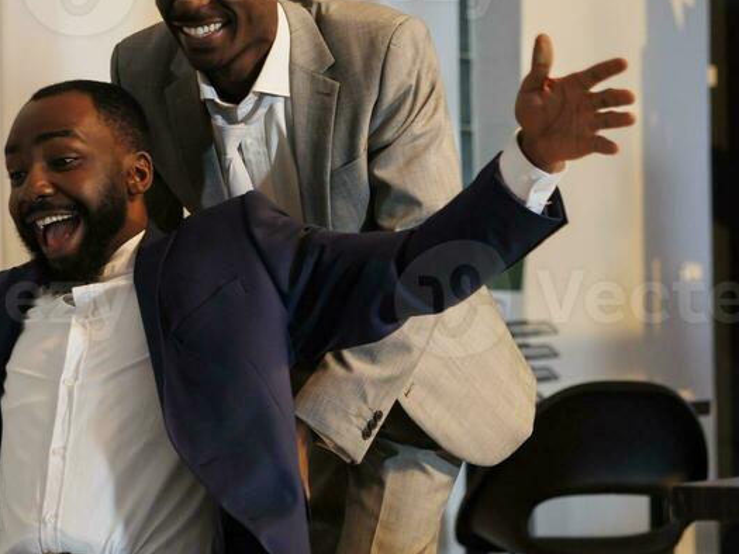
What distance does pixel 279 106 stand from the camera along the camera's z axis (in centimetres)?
284

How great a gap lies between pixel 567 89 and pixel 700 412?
14.1 feet

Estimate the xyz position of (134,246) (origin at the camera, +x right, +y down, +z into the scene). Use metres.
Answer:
(-0.31, -0.04, 2.71)

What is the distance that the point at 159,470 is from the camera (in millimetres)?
2535

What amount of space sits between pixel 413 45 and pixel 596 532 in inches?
156

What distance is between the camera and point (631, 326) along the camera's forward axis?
6775mm

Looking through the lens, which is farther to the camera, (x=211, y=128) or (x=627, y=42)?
(x=627, y=42)

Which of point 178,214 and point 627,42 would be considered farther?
point 627,42

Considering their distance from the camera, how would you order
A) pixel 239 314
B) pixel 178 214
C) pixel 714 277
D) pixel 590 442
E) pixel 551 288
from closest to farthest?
pixel 239 314 → pixel 178 214 → pixel 590 442 → pixel 551 288 → pixel 714 277

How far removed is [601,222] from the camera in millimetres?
6622

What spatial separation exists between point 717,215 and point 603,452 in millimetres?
3166

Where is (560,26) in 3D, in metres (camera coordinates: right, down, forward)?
(0.59, -0.77, 6.46)

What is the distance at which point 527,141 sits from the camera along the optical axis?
7.79 ft

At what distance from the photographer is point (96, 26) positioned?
173 inches

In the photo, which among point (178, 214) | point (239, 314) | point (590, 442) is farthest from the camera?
point (590, 442)

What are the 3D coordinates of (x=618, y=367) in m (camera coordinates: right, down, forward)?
(0.80, 0.29, 6.70)

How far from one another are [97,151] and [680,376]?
461 centimetres

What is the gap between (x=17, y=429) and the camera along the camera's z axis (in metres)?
2.60

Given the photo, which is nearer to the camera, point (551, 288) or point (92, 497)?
point (92, 497)

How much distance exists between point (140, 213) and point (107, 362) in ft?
0.79

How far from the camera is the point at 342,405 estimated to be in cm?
270

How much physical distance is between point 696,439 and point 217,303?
252 cm

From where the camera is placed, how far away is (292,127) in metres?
2.84
